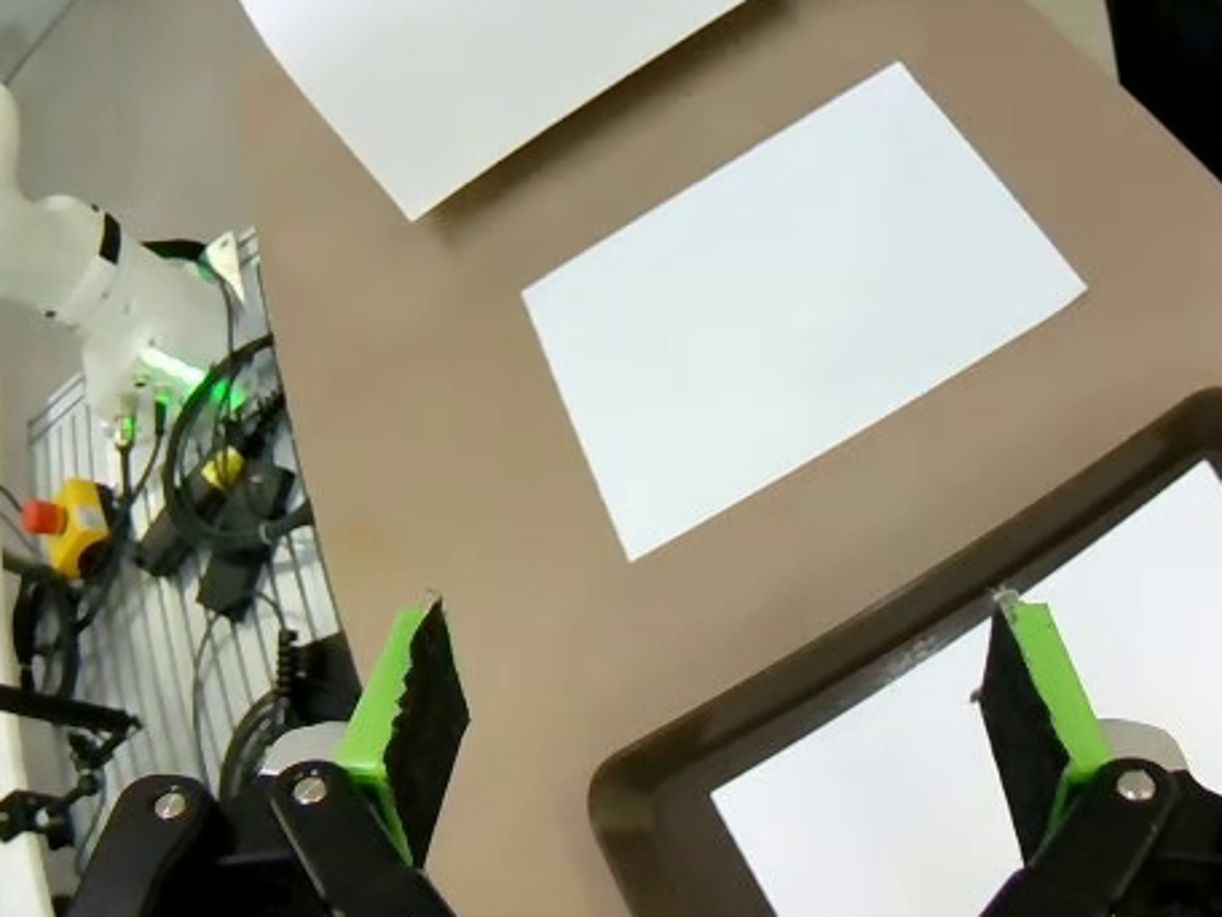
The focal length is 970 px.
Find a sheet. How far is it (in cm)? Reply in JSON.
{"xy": [869, 832], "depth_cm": 41.8}
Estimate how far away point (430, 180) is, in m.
0.627
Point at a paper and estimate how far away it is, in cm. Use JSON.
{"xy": [858, 258], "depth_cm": 56.5}
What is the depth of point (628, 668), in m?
0.503
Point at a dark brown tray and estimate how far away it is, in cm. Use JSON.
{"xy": [687, 880], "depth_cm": 43.4}
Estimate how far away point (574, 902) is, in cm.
45.2
